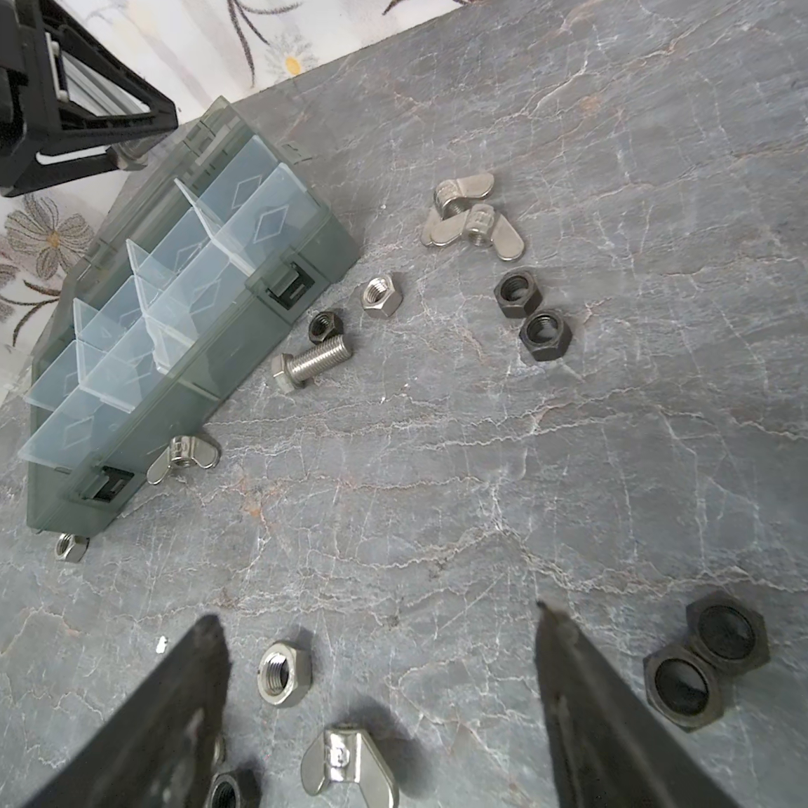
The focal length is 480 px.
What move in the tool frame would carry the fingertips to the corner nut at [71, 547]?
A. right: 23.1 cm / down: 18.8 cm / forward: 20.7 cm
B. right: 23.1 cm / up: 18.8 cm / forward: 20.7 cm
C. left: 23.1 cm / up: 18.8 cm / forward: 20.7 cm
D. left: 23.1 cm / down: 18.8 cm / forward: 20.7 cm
D
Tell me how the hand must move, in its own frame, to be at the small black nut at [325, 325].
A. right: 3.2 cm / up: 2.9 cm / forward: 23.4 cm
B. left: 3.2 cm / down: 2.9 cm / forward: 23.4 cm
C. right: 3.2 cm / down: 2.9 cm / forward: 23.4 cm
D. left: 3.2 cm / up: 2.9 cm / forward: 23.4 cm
B
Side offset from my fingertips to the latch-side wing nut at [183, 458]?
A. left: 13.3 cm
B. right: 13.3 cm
A
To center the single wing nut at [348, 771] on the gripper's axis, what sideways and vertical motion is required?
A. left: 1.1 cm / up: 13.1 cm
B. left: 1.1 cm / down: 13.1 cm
B
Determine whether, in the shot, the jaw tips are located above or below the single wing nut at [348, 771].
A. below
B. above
B
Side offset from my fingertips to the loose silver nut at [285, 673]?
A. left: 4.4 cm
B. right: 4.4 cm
A
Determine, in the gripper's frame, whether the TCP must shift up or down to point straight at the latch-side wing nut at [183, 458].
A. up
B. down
B
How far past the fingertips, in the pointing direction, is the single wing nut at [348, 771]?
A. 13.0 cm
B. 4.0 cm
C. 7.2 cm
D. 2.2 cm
B
